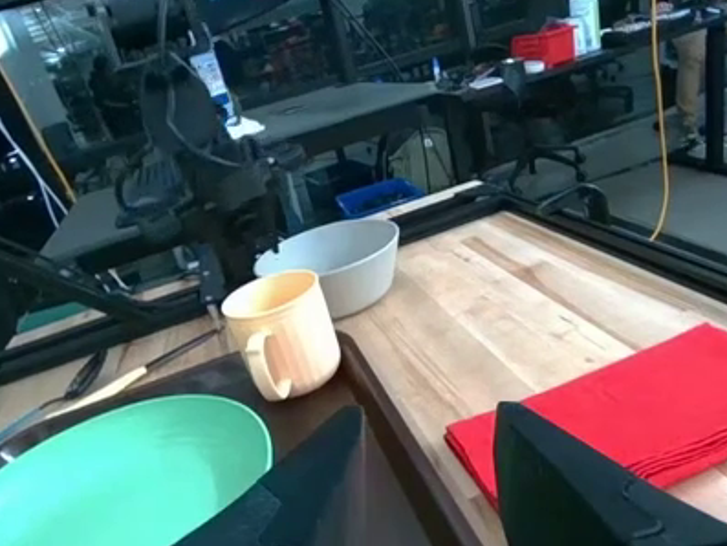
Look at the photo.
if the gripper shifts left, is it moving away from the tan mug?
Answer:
no
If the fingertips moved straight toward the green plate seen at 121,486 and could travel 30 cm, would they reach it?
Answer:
no
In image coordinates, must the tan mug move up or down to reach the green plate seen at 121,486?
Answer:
down
